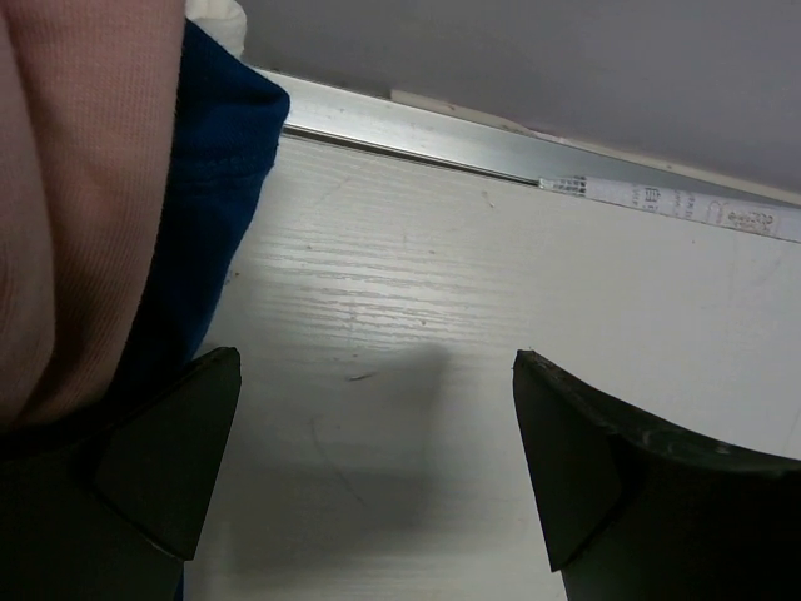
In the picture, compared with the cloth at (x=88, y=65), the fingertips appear lower.
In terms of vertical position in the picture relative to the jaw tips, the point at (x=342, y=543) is further down.
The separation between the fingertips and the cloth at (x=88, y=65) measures 0.099 m.
